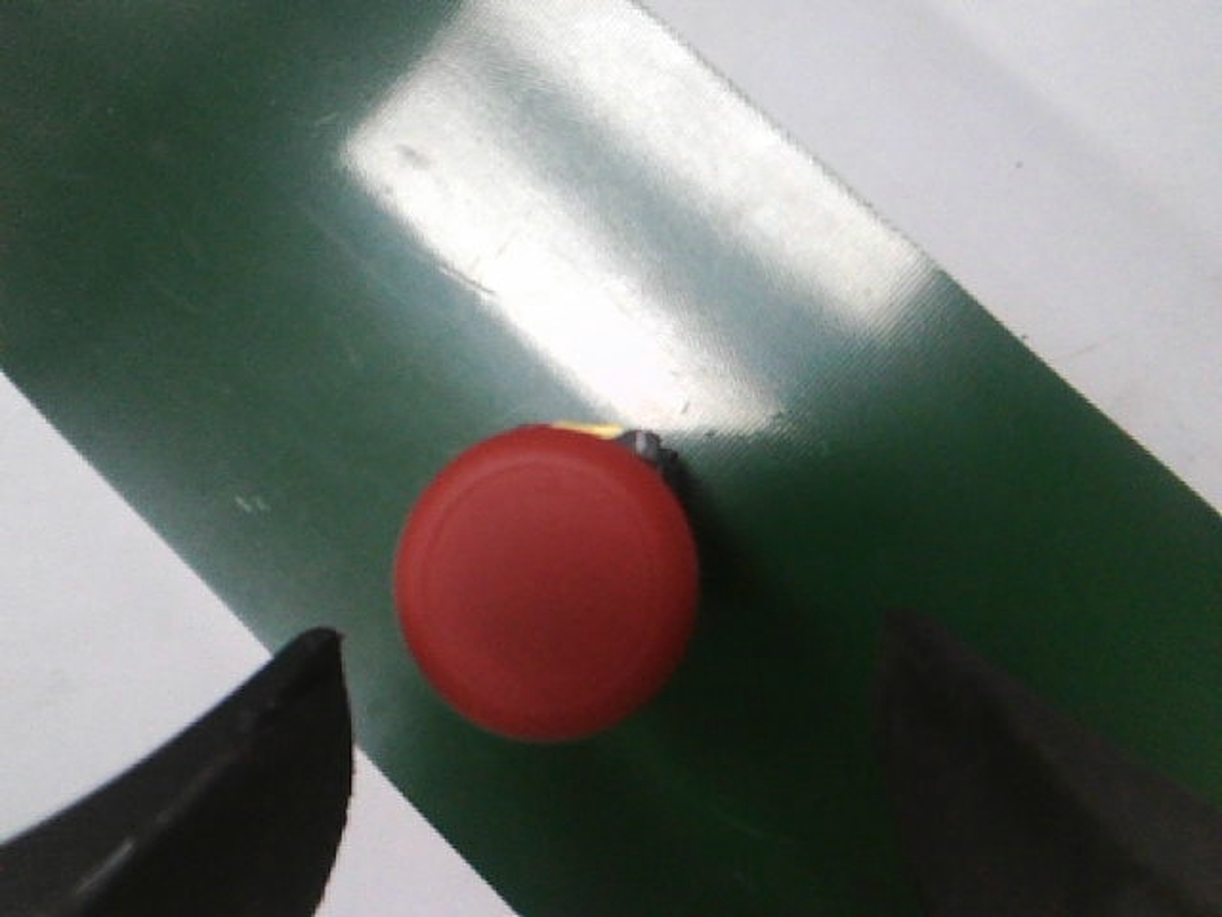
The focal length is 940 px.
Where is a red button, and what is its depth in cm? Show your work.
Pixel: (545, 564)
Edges: (546, 428), (546, 740)
Span in the image = 740 − 428 = 312 px
Real span ≈ 3.9 cm
Distance = focal length × real span / span in the image = 940 × 3.9 / 312 = 11.8 cm
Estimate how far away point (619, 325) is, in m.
0.188
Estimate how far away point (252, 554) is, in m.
0.194
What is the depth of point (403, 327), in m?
0.193
